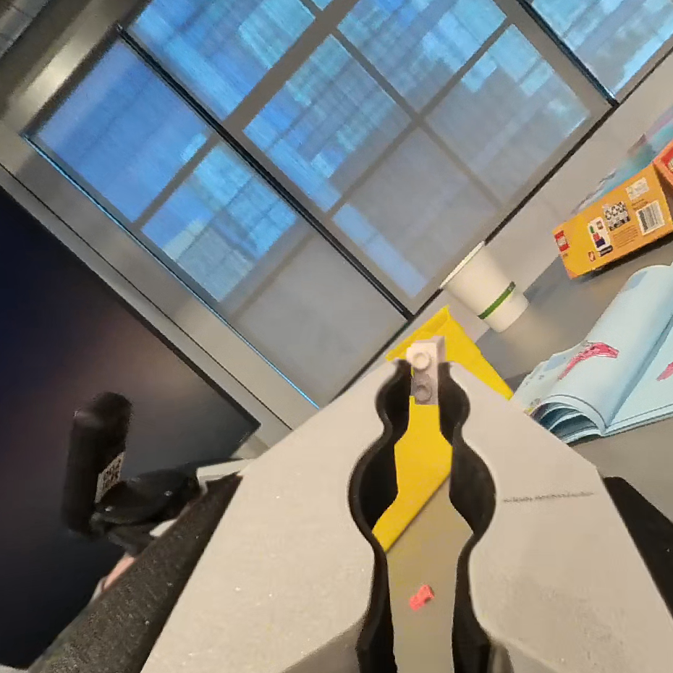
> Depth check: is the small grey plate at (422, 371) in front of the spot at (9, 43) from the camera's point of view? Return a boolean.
true
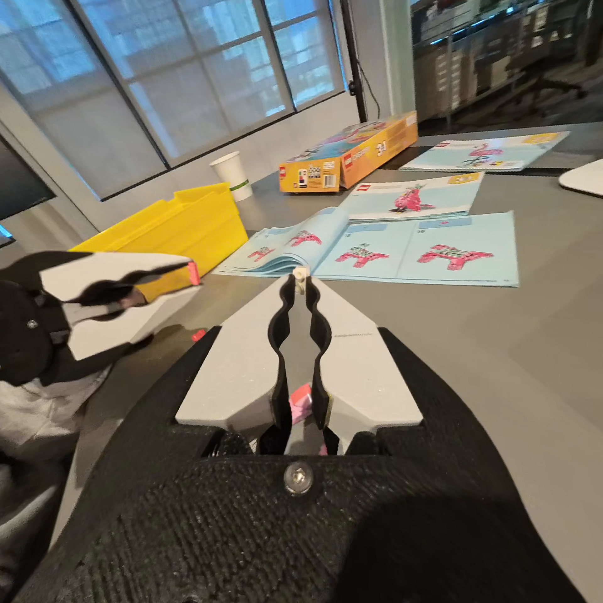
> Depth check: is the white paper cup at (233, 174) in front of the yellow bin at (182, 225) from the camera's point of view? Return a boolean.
false
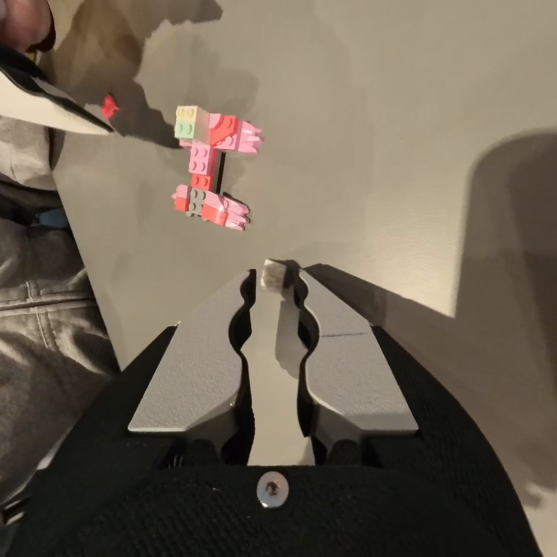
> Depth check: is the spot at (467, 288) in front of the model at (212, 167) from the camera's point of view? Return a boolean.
true
